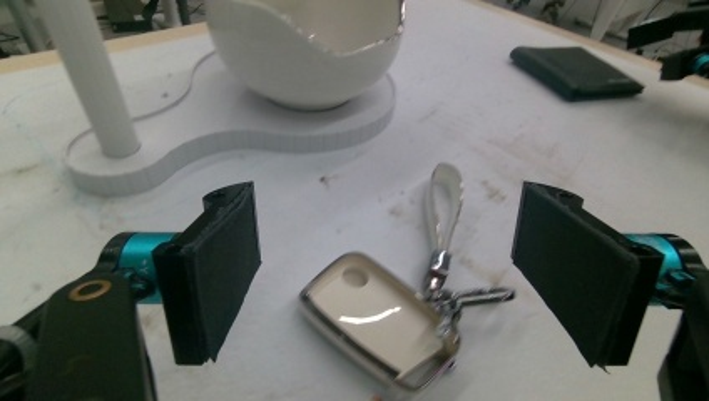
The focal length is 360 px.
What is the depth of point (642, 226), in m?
0.245
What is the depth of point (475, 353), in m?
0.166
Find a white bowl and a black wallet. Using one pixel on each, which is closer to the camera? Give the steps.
White bowl: at (306, 49), depth ≈ 20.8 cm
Black wallet: at (569, 71), depth ≈ 38.6 cm
Depths: 20.8 < 38.6
Closer: white bowl
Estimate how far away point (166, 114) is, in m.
0.246
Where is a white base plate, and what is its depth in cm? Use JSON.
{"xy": [193, 129], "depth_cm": 23.6}
